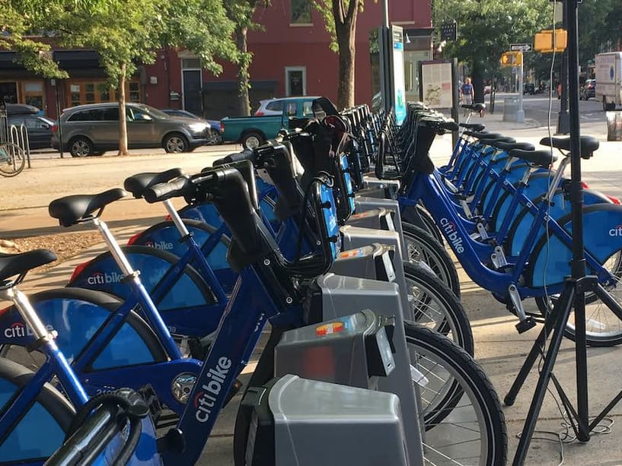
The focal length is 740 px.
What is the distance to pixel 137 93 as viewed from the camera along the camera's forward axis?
113 feet

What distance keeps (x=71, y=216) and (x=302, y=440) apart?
1.66 m

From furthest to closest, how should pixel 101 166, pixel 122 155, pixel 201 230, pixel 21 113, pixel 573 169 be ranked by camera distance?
1. pixel 21 113
2. pixel 122 155
3. pixel 101 166
4. pixel 201 230
5. pixel 573 169

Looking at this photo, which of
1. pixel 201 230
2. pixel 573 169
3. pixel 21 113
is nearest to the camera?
pixel 573 169

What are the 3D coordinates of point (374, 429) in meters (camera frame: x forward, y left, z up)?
(1.67, -0.14, -0.44)

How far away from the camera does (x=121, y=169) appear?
17.4 metres

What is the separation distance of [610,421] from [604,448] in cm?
30

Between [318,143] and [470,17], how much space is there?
1648 inches

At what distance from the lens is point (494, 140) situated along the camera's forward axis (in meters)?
5.98

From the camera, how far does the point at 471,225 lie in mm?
4972

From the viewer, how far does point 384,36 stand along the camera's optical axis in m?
12.7

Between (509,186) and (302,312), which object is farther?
(509,186)

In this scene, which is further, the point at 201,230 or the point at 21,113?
the point at 21,113

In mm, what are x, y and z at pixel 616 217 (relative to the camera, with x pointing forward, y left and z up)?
(4157, -1725, 86)

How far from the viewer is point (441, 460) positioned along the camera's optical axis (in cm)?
292

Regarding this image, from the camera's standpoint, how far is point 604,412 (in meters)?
3.37

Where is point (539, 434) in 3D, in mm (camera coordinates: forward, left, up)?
(3423, -1061, -937)

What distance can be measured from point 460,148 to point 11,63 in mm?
29732

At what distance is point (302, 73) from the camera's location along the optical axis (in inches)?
1344

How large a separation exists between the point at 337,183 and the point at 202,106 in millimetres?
31447

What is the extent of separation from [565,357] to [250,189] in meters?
2.58

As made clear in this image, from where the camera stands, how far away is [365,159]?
17.8 feet

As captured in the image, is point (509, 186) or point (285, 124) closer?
point (509, 186)
